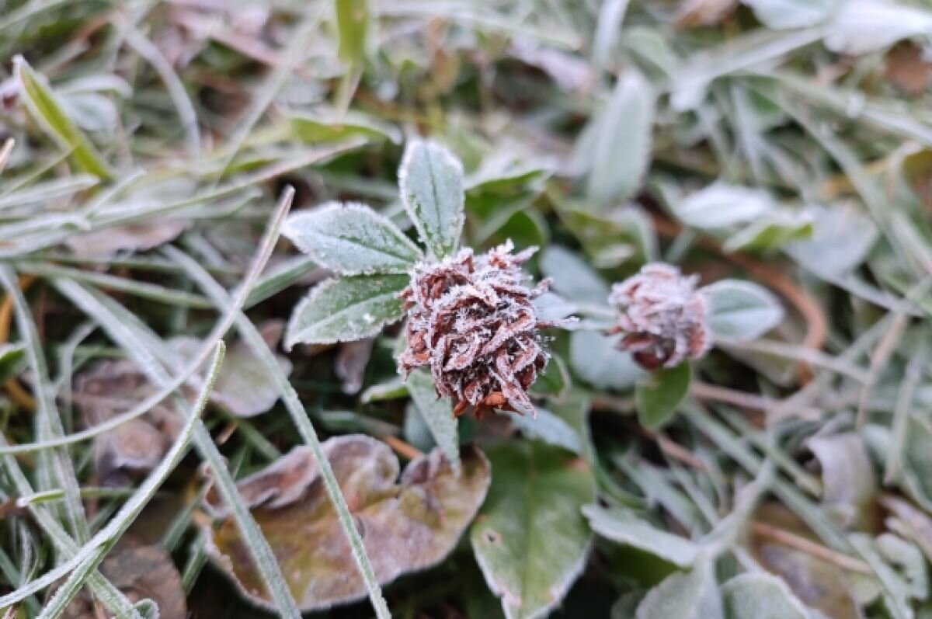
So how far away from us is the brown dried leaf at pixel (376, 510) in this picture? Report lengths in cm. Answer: 15.2 cm or so.
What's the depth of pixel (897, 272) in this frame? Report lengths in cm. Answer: Maybe 19.2 cm.
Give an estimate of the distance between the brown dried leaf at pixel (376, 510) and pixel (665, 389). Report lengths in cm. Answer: My estimate is 4.8 cm.
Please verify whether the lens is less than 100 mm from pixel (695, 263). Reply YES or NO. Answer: NO.
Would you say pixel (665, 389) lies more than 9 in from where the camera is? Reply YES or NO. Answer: NO.
